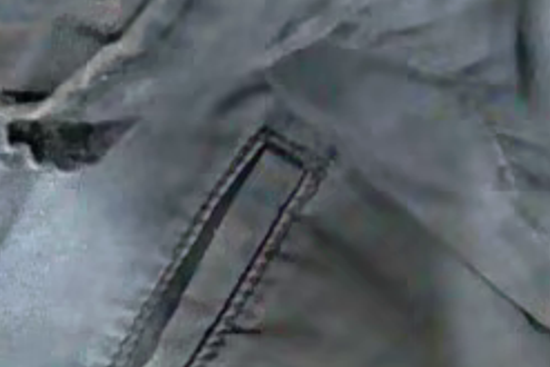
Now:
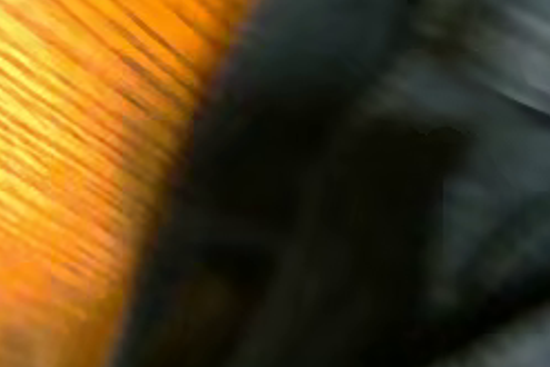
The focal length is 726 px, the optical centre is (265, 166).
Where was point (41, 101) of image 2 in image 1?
out of view
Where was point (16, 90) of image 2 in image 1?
out of view
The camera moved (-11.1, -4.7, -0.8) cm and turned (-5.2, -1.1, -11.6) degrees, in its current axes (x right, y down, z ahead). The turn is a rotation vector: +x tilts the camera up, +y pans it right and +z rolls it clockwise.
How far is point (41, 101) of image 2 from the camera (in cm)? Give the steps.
In image 1: out of view, so can't triangulate
Depth by eye ~ 11.7 cm
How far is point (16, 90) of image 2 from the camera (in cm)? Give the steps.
In image 1: out of view, so can't triangulate
Depth by eye ~ 11.5 cm
